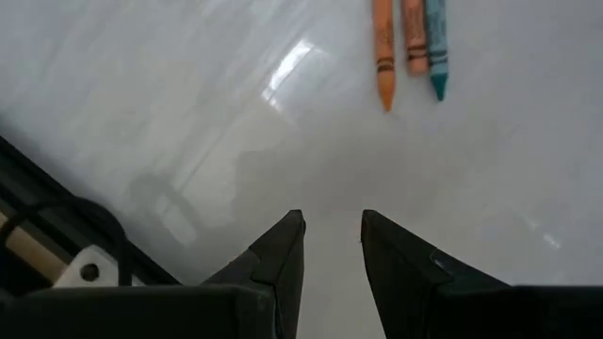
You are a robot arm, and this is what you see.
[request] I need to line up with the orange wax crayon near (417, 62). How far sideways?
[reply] From here, 4.3 centimeters to the right.
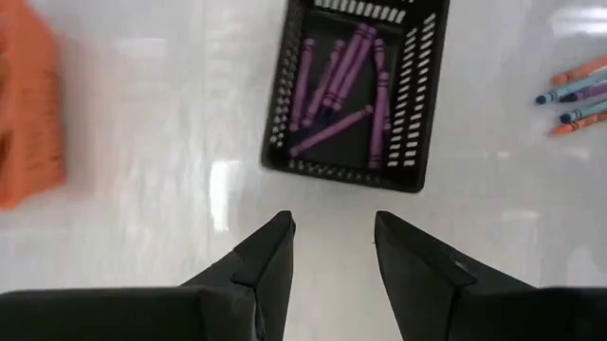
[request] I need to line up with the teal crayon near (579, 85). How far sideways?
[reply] From here, 23.6 centimeters to the right.
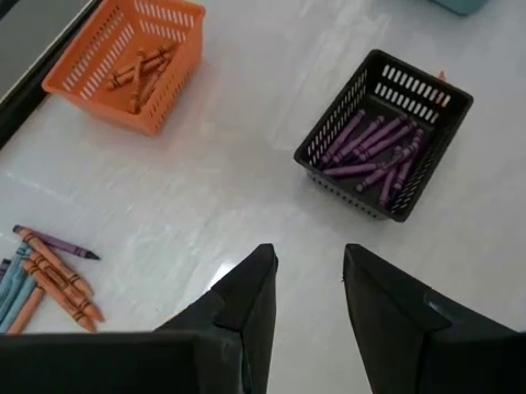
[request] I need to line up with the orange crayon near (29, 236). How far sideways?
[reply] From here, 24.1 centimeters to the left.
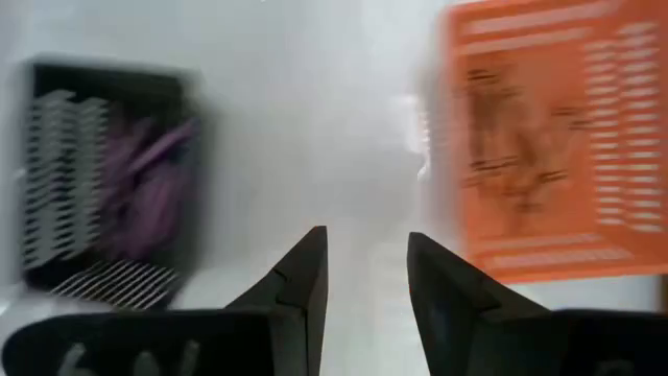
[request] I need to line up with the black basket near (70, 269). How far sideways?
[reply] From here, 20.5 centimeters to the left.
